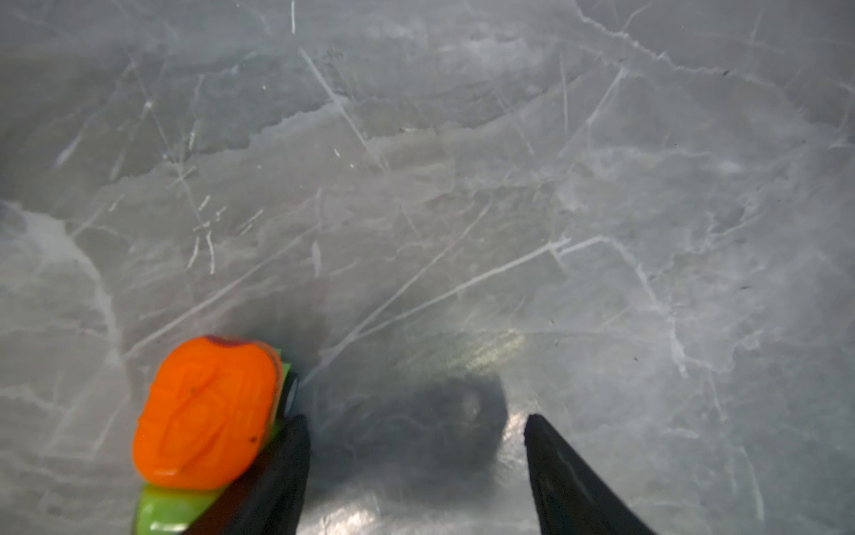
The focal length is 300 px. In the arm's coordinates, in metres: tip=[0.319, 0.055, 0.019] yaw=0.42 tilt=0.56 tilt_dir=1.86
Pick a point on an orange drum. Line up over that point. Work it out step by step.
Orange drum: pixel (206, 420)
Going straight down, the gripper lands at: (411, 417)
Offset right in the image ≈ -0.050 m
Offset up in the image ≈ 0.013 m
Image right, in the arm's axes = (cos(yaw), sin(yaw)) = (cos(0.42), sin(0.42)) = (0.913, 0.408)
Image up, in the arm's axes = (-sin(yaw), cos(yaw)) = (-0.408, 0.913)
Move = offset right * image right + offset up * image up = -0.050 * (0.913, 0.408) + 0.013 * (-0.408, 0.913) = (-0.051, -0.009) m
Goal = tip + move = (0.319, 0.055) + (-0.051, -0.009) = (0.268, 0.046) m
Length of the move = sqrt((-0.051)^2 + (-0.009)^2) = 0.052 m
Lined up to begin with (within 0.02 m)? 0.052 >= 0.02, so no
